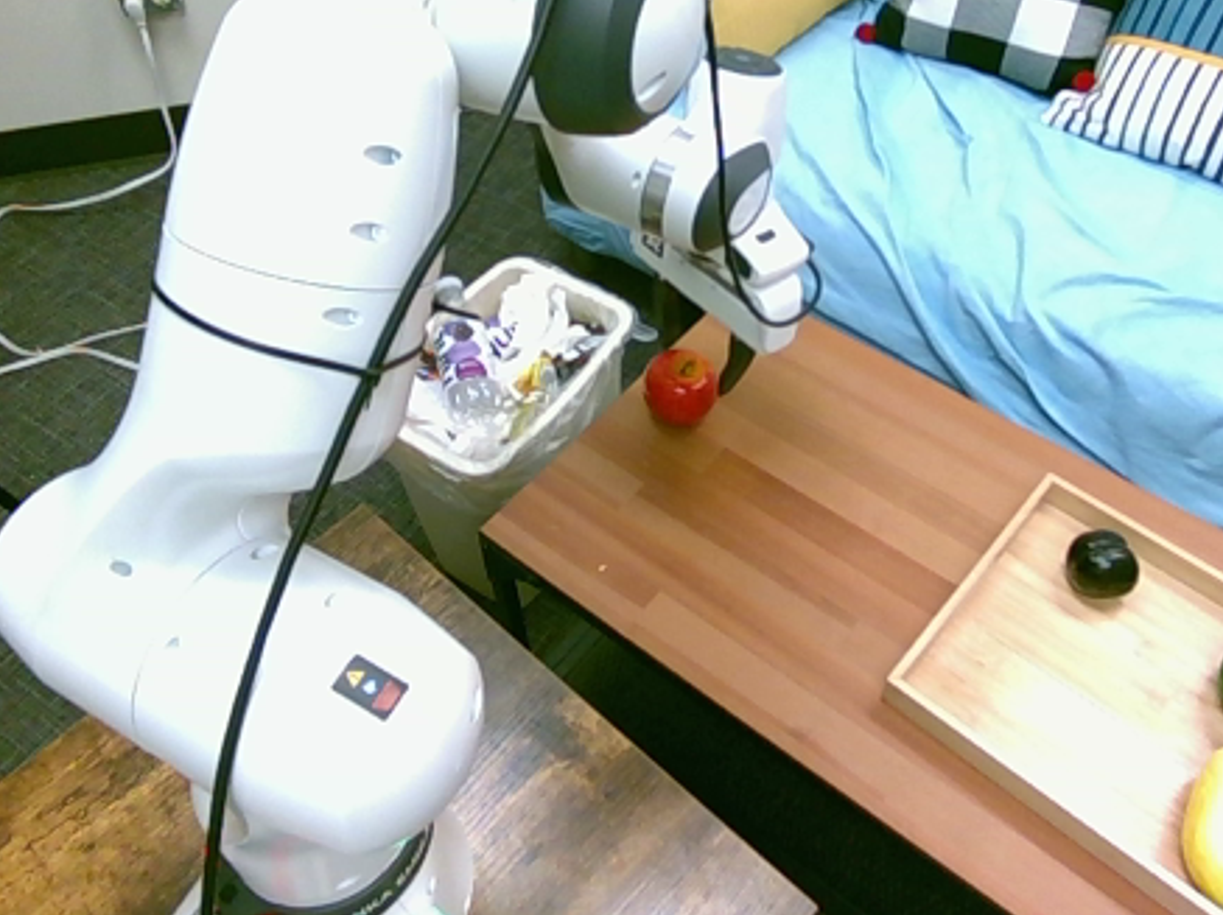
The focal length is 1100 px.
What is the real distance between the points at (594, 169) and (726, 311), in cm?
22.0
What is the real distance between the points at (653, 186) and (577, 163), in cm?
6.5
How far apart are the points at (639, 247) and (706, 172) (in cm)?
26.5
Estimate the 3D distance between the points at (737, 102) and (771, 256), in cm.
14.8
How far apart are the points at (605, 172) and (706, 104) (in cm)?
9.8
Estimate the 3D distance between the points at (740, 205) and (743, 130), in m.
0.063
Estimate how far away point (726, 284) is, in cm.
102.0
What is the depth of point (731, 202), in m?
0.859
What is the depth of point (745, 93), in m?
0.885
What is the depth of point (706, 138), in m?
0.866
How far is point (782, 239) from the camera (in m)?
0.983
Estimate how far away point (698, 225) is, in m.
0.861
